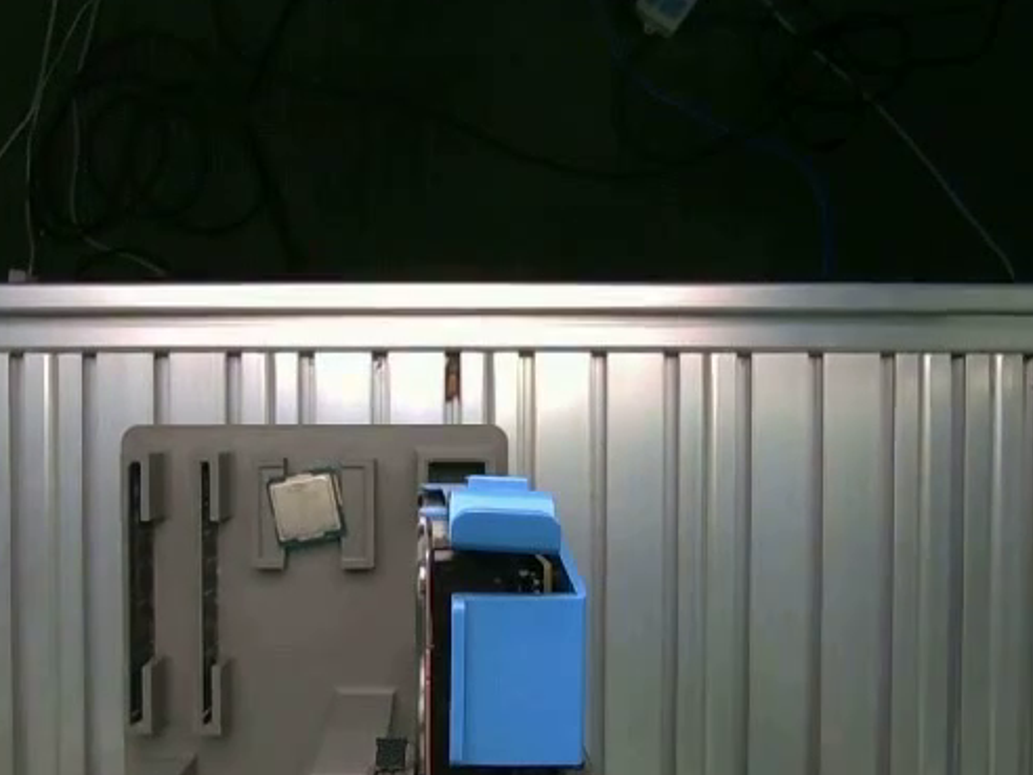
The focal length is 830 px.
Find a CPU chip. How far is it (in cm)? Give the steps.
Location: (307, 507)
Endpoints: (300, 473), (313, 543)
Apparent size = sqrt((313 - 300)^2 + (543 - 473)^2) = 71 px
Actual size ≈ 3.7 cm
Depth = focal length * actual size / apparent size = 830 * 3.7 / 71 = 43.3 cm
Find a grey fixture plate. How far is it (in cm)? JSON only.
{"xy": [223, 759], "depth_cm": 44.7}
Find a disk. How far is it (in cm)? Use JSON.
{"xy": [511, 641], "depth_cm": 11.7}
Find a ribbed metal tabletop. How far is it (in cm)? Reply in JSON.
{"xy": [821, 570], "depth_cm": 45.3}
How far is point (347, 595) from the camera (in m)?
0.444
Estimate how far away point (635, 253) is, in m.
1.266
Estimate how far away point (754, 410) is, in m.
0.452
